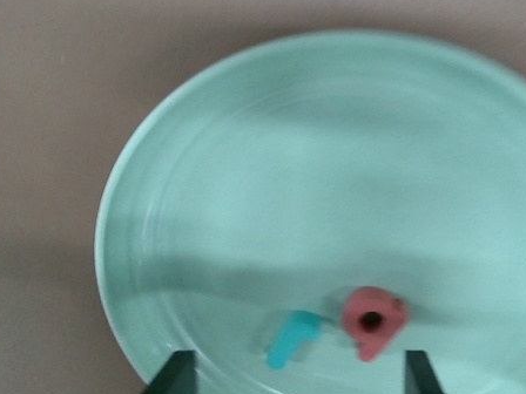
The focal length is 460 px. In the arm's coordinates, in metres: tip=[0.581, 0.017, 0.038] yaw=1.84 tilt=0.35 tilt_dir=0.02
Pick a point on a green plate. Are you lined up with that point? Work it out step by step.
Green plate: pixel (321, 167)
Going straight down, the gripper lands at: (312, 306)
Offset right in the image ≈ 0.006 m
Offset up in the image ≈ 0.064 m
Image right, in the arm's axes = (cos(yaw), sin(yaw)) = (cos(1.84), sin(1.84)) = (-0.266, 0.964)
Image up, in the arm's axes = (-sin(yaw), cos(yaw)) = (-0.964, -0.266)
Move = offset right * image right + offset up * image up = 0.006 * (-0.266, 0.964) + 0.064 * (-0.964, -0.266) = (-0.063, -0.011) m
Target = tip + move = (0.581, 0.017) + (-0.063, -0.011) = (0.518, 0.006) m
Length of the move = sqrt((-0.063)^2 + (-0.011)^2) = 0.064 m
Lined up (within 0.02 m)? 0.064 >= 0.02, so no
